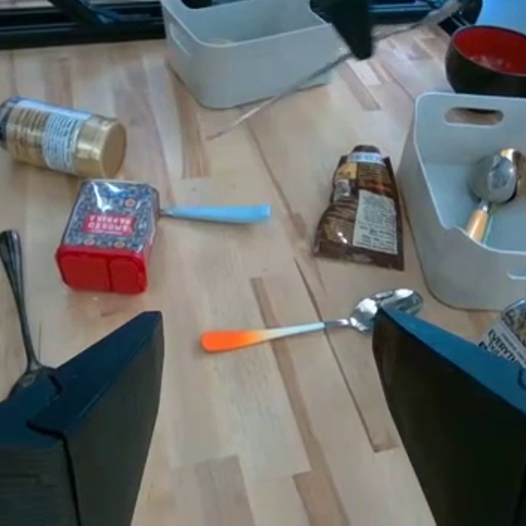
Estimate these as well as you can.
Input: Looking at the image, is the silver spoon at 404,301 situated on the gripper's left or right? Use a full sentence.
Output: Aligning the TCP with the silver spoon at 404,301 requires a shift to the right.
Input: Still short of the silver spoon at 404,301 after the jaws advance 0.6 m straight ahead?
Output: No.
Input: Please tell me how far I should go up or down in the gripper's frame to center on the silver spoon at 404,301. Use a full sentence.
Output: The up/down move of the end effector in its own frame that lines it up with the silver spoon at 404,301 is 0.107 m down.
